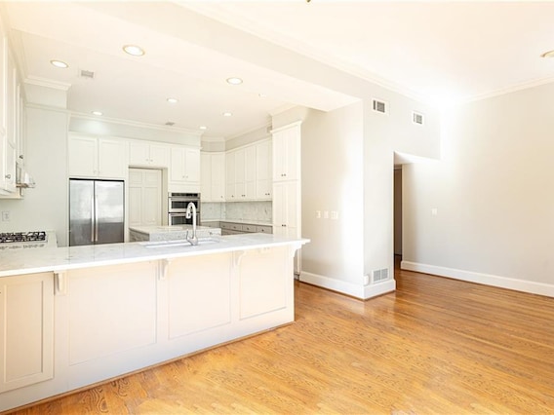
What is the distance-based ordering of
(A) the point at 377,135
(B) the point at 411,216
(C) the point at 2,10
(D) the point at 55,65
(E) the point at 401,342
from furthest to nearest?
(B) the point at 411,216, (A) the point at 377,135, (D) the point at 55,65, (E) the point at 401,342, (C) the point at 2,10

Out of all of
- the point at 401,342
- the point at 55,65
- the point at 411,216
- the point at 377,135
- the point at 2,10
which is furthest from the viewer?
the point at 411,216

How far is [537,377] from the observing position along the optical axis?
7.54 ft

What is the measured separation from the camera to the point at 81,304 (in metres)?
2.12

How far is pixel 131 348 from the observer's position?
2.32m

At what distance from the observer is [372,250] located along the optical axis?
13.8ft

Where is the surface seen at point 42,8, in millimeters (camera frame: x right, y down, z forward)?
(-1529, -1300, 2034)

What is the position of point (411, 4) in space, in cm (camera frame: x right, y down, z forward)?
(109, -166, 257)

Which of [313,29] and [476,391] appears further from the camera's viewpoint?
[313,29]

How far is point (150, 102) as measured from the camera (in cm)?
472

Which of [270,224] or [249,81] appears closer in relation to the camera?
[249,81]

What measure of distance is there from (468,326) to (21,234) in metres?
4.87

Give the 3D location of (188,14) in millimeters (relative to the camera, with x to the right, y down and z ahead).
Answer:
(-696, -1525, 2470)

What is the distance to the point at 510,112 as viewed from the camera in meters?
4.48

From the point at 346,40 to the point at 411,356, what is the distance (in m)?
2.96

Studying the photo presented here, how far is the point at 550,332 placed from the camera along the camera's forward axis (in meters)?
3.09

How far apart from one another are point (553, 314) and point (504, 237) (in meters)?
1.28

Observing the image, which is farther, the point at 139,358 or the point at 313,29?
the point at 313,29

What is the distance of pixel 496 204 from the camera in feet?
15.2

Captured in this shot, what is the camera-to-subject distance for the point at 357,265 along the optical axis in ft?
13.7

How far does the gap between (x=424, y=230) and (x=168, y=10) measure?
197 inches

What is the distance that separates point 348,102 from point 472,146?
7.42ft

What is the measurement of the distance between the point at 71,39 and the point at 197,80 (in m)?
1.65
